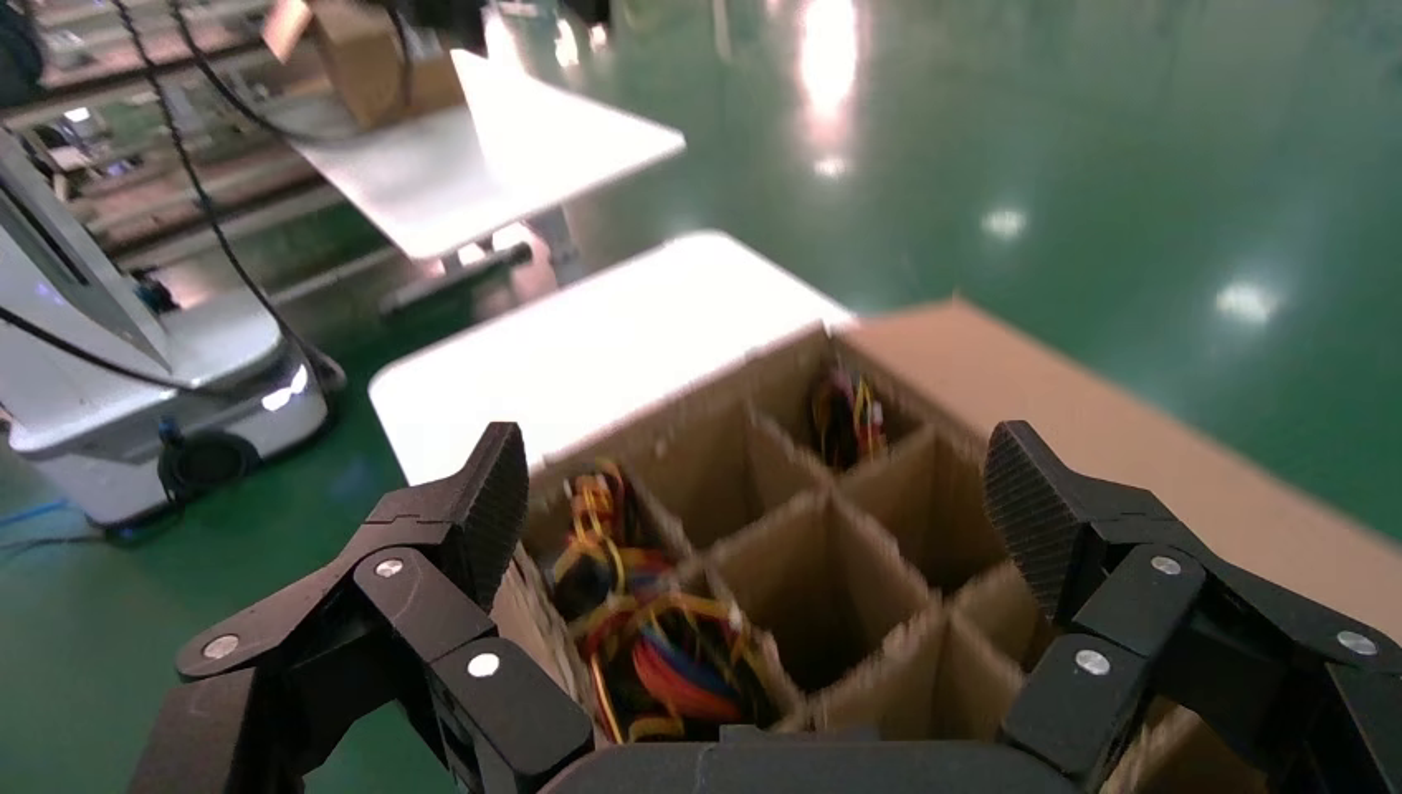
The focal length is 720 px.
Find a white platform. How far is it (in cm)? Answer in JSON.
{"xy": [698, 301], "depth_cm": 104.6}
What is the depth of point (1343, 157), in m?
2.33
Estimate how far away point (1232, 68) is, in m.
2.93
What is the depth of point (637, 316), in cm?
103.4
